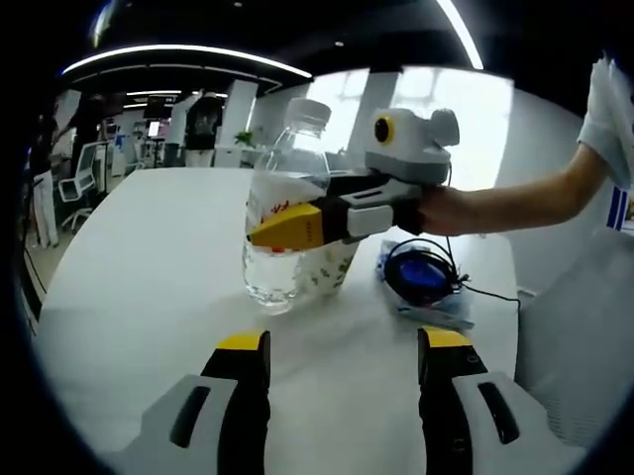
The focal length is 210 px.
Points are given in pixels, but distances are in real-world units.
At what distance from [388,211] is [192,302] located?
0.195m

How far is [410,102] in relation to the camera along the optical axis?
237.9 centimetres

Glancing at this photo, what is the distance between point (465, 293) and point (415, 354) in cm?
21.3

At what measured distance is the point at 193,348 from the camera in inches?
4.76

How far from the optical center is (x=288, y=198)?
0.441 ft

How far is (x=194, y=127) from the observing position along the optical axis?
65.60 inches

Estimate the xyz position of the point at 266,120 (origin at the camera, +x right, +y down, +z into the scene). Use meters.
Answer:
(-1.807, -3.132, 4.463)

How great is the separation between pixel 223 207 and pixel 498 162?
263.8 centimetres

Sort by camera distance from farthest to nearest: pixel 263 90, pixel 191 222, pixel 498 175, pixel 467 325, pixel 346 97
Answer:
1. pixel 263 90
2. pixel 346 97
3. pixel 498 175
4. pixel 191 222
5. pixel 467 325

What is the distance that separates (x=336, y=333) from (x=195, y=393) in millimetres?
151

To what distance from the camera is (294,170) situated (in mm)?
130

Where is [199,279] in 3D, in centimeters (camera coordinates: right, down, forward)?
(-15.3, 4.0, 19.4)

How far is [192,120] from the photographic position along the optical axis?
163.5 centimetres

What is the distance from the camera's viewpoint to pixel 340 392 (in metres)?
0.129

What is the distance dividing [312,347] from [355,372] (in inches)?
1.66

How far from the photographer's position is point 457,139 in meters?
0.144

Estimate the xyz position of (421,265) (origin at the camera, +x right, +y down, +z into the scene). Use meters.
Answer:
(0.125, 0.034, 0.297)

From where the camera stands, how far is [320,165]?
140 mm

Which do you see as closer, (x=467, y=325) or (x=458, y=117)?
(x=467, y=325)

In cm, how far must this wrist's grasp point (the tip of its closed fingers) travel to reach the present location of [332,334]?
6.9

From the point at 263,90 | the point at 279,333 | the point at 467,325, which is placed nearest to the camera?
the point at 279,333

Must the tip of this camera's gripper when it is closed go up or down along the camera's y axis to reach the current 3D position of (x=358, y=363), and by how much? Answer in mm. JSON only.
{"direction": "down", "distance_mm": 53}

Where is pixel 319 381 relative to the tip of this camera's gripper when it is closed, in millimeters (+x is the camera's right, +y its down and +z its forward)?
(-12, 54, 10)

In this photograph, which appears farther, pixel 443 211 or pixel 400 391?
pixel 443 211

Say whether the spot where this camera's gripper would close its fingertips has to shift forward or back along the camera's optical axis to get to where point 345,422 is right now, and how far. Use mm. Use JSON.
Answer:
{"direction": "back", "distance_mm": 19}

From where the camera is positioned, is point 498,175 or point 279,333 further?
point 498,175

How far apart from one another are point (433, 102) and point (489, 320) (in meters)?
2.979
